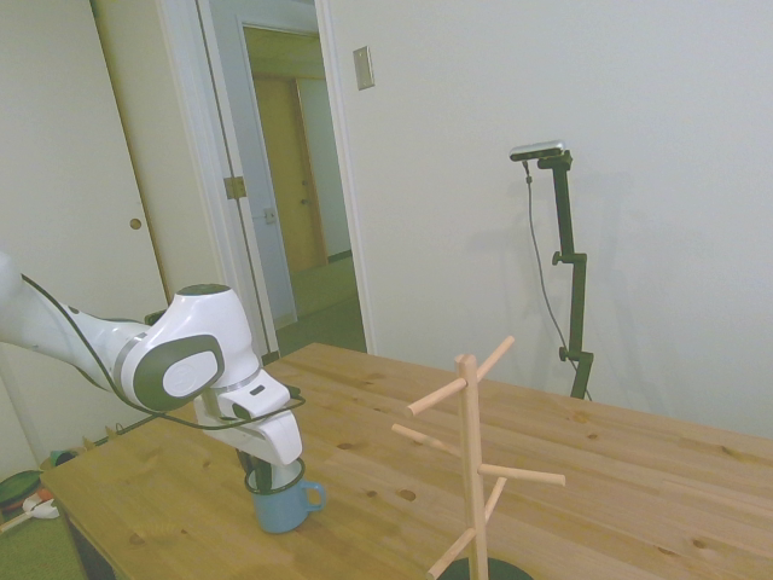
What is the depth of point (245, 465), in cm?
72.1
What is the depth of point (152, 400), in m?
0.544
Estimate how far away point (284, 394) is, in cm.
64.9
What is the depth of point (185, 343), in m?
0.565
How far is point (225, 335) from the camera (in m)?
0.616
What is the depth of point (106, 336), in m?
0.601
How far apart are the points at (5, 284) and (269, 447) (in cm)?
36.1
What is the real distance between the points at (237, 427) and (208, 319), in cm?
18.1
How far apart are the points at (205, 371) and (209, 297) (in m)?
0.092
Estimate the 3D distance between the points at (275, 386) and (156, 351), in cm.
17.0
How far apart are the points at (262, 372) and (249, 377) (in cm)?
3.3
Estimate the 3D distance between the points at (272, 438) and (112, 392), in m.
0.203
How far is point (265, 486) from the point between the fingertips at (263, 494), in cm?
2.5
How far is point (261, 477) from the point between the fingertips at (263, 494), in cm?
4.6
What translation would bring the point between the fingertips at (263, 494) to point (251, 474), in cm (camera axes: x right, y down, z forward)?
-1.2, -4.2, -2.5
